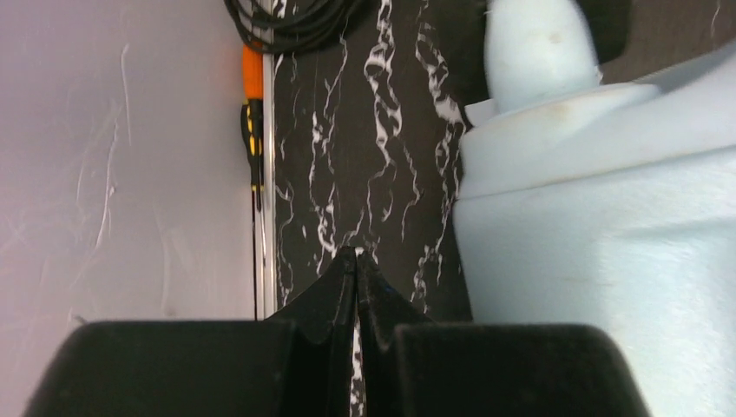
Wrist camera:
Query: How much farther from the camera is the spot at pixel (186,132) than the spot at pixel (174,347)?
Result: 331 mm
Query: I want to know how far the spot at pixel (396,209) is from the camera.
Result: 335 mm
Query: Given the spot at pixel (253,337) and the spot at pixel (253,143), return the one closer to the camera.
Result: The spot at pixel (253,337)
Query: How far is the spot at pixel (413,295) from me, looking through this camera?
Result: 338 mm
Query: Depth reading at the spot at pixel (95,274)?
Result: 296 mm
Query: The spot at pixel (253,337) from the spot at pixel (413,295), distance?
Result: 317 mm
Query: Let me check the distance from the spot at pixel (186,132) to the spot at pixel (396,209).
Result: 217 mm
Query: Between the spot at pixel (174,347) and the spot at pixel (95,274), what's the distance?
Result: 331 mm
